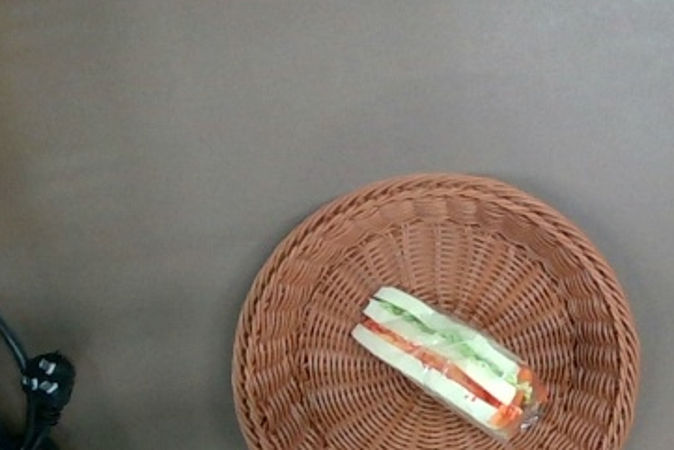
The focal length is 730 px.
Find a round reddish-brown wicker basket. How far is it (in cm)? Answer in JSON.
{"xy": [308, 428], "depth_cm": 56.1}
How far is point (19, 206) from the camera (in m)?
0.546
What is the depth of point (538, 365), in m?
0.564
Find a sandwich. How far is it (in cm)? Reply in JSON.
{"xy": [450, 361], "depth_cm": 47.2}
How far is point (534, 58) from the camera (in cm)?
54.5
